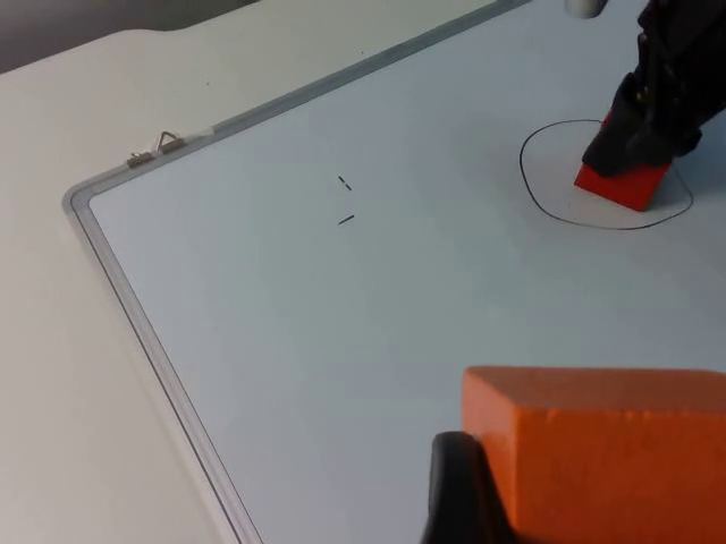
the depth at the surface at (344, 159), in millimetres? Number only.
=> 522
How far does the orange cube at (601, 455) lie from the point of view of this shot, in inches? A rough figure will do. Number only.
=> 4
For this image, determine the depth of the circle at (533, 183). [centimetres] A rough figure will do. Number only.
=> 50
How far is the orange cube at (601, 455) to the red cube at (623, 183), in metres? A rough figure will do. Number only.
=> 0.41
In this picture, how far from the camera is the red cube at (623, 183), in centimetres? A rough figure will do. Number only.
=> 47
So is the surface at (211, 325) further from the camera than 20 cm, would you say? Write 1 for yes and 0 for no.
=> 1
